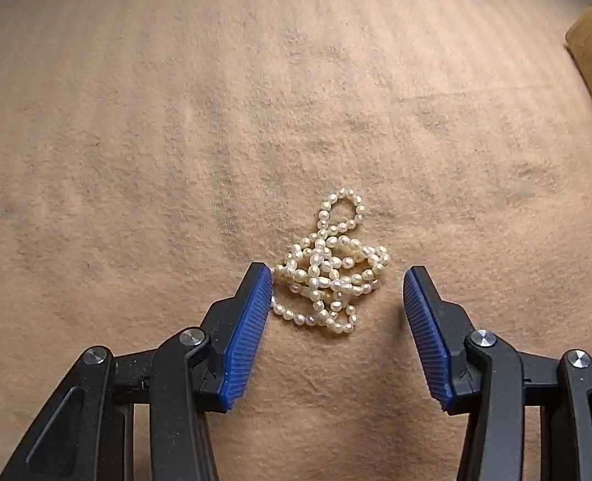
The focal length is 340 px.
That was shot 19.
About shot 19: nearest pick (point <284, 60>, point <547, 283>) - point <547, 283>
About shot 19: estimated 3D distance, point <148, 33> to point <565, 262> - 269mm
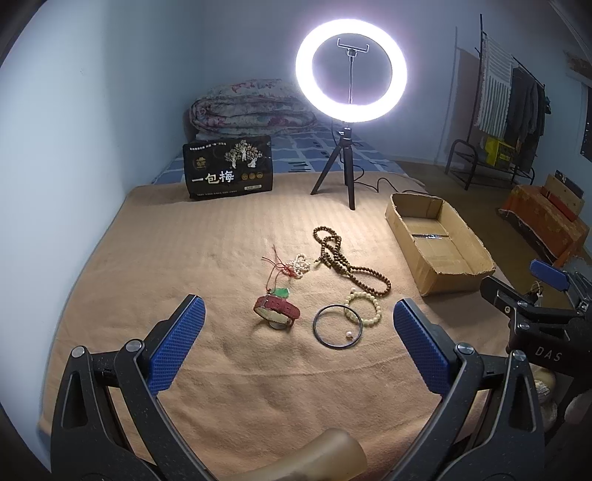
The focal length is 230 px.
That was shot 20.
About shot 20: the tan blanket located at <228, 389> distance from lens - 225mm
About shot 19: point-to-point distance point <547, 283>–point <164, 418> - 169mm
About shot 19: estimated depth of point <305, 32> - 165mm
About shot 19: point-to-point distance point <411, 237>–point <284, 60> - 112mm
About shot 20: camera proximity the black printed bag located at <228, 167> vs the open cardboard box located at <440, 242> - the open cardboard box
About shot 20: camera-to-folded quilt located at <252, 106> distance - 1030mm
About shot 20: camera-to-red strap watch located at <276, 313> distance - 298mm
